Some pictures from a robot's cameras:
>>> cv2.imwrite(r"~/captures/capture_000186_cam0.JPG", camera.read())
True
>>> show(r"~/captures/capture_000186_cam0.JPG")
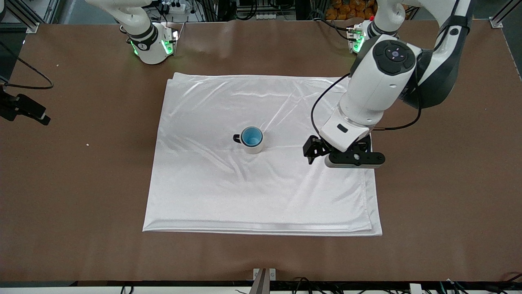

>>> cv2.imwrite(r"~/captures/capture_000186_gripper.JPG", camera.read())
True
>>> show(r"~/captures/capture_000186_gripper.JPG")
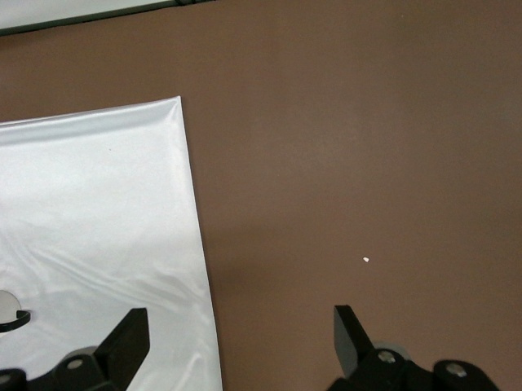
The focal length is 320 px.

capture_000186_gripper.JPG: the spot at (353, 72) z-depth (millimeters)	581
